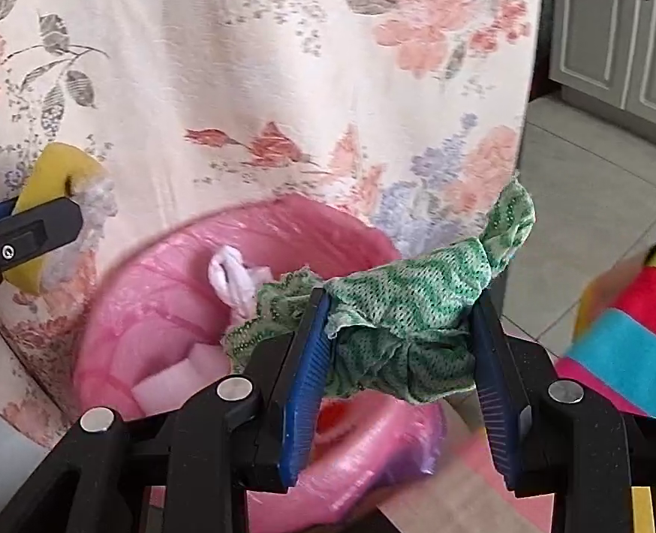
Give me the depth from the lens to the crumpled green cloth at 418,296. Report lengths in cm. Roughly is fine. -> 11 centimetres
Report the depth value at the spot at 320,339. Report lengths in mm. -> 107 millimetres
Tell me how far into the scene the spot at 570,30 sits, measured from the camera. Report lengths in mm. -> 1450 millimetres
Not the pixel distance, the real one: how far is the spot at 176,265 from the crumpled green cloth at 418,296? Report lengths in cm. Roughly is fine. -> 30 centimetres
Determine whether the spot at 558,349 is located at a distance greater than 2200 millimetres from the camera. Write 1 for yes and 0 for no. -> 0
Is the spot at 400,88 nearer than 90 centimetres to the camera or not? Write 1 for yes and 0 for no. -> 1
